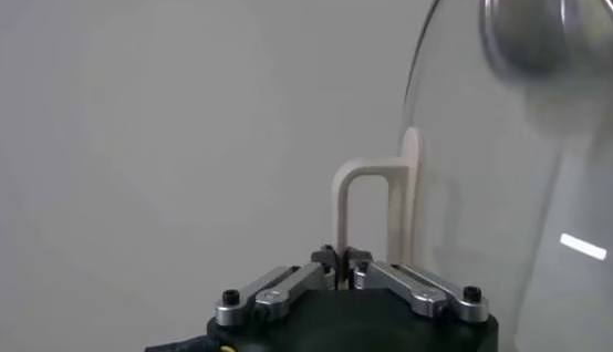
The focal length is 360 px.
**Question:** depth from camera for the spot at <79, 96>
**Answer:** approx. 563 millimeters

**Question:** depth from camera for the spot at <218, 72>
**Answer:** approx. 538 millimeters

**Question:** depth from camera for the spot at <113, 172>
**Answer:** approx. 598 millimeters

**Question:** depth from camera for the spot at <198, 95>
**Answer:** approx. 549 millimeters

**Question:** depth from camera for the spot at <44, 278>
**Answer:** approx. 668 millimeters

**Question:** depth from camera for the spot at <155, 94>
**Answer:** approx. 553 millimeters

